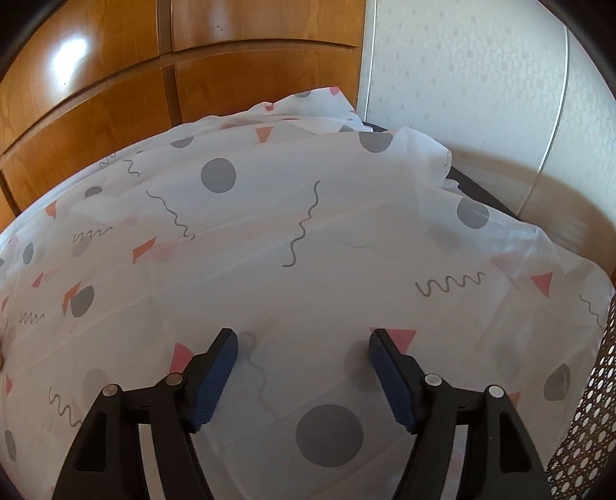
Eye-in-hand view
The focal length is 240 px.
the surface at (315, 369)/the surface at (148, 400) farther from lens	The surface at (315, 369).
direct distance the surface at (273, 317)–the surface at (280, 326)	7 millimetres.
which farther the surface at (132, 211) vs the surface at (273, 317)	The surface at (132, 211).
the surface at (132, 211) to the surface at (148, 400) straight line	203 millimetres.
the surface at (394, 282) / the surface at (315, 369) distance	77 millimetres.
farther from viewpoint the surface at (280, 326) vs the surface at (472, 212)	The surface at (472, 212).
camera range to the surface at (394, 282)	148 millimetres.
